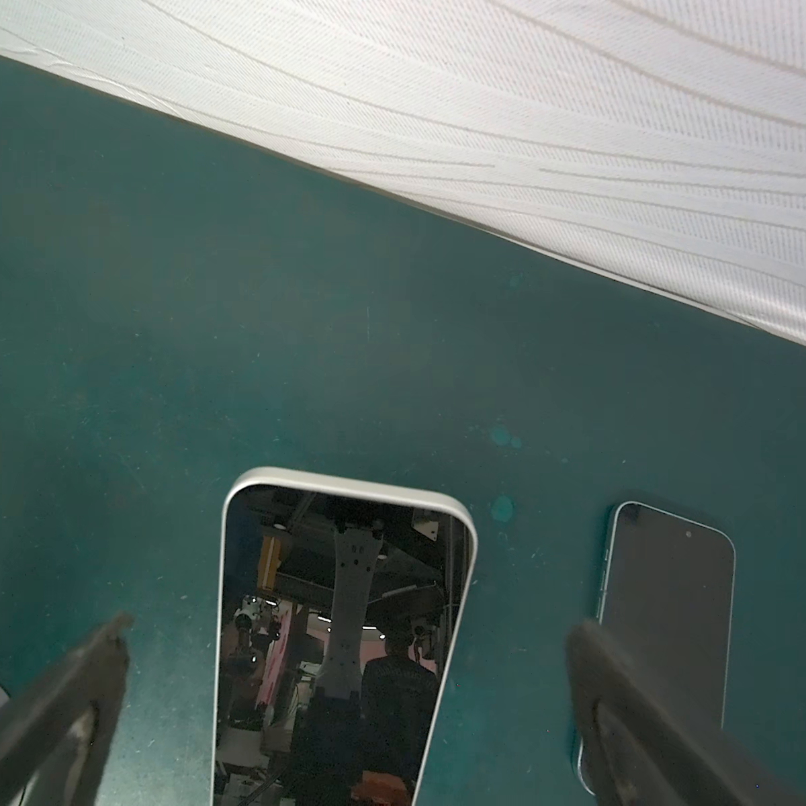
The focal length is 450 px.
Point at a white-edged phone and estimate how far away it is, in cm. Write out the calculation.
Position in the image: (343, 627)
Opposite edges: (217, 635), (453, 647)
Size in the image = sqrt((453 - 217)^2 + (647 - 635)^2) = 236 px
Real size ≈ 7.1 cm
Distance = focal length * real size / size in the image = 450 * 7.1 / 236 = 13.5 cm
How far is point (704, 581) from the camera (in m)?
0.261
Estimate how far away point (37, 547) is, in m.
0.266
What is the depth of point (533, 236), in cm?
34.6
